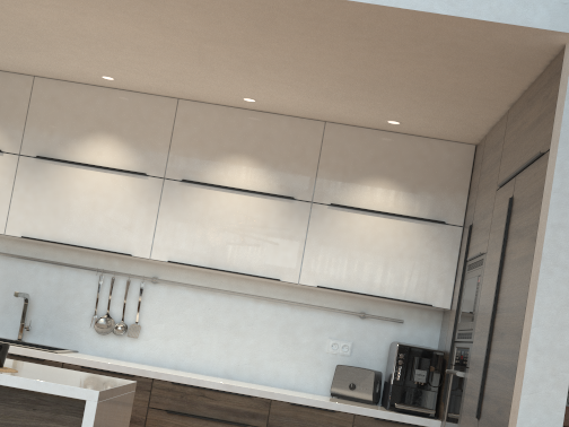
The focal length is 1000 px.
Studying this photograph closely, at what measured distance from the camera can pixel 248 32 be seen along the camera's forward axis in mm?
4296

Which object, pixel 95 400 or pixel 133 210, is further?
pixel 133 210

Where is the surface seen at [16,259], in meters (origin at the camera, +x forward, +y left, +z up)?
(6.03, 1.63, -0.28)

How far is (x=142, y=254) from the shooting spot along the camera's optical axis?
5696 millimetres

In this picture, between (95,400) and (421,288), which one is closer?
(95,400)

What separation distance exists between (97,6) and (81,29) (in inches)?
17.3

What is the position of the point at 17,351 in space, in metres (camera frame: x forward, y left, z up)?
(5.36, 1.45, -0.75)

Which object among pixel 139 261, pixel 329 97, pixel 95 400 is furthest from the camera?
pixel 139 261

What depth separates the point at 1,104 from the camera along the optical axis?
582 cm

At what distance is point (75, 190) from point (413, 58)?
2348 millimetres

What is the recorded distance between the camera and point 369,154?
5740 millimetres

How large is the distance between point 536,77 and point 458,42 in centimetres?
49

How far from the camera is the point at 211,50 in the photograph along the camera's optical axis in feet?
15.3

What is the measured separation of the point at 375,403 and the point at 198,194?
1568 millimetres

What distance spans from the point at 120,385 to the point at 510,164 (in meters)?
1.98

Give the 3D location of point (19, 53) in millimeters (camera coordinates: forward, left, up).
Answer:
(5359, 1419, 855)

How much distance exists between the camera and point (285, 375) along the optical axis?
5910 mm

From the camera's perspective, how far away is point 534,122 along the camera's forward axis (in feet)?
13.6

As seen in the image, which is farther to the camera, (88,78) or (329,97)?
(88,78)

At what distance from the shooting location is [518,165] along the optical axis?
14.2ft

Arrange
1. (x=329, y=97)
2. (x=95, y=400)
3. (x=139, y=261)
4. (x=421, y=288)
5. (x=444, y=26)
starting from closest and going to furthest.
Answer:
(x=95, y=400)
(x=444, y=26)
(x=329, y=97)
(x=421, y=288)
(x=139, y=261)

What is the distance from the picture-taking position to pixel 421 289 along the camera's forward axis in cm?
564

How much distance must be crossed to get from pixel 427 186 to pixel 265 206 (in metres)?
0.92
